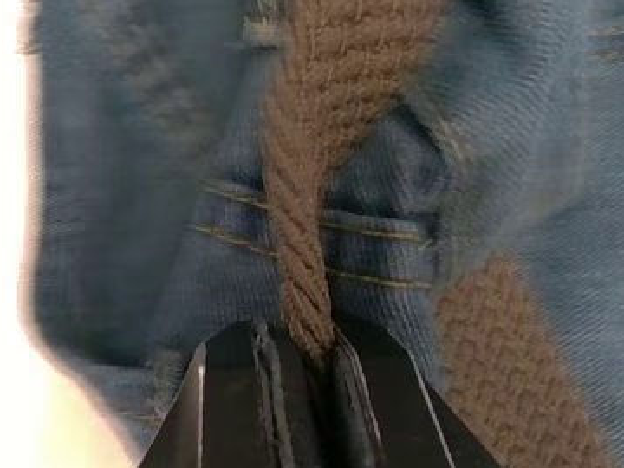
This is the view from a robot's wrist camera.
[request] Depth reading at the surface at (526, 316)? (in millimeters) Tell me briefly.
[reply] Looks like 119 millimeters.
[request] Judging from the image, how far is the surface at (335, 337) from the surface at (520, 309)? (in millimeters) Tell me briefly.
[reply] The distance is about 51 millimeters.
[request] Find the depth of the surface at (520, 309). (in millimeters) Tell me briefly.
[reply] The depth is 119 millimeters.
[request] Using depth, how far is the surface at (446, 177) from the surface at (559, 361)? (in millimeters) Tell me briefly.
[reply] 42 millimeters
